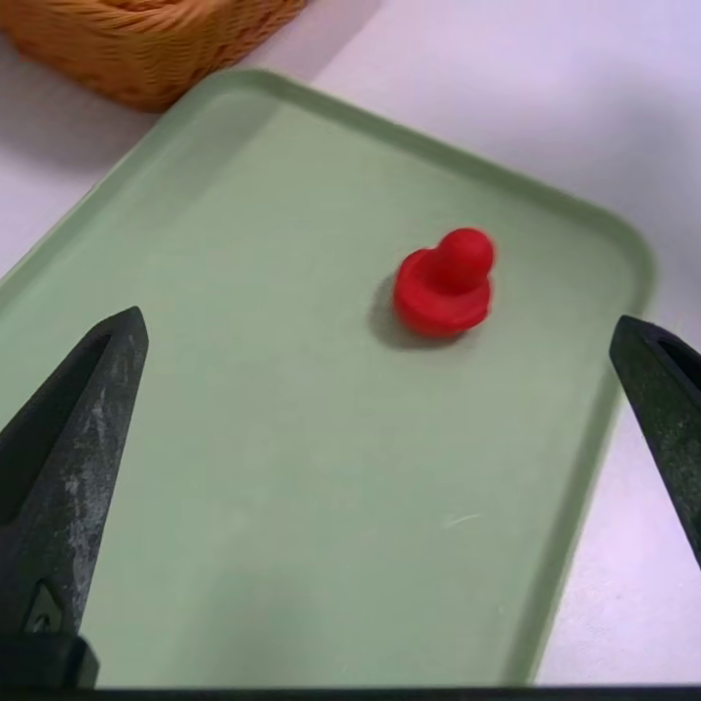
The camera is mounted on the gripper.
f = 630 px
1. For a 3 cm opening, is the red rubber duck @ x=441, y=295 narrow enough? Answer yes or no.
No.
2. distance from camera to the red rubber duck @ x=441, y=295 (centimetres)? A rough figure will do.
28
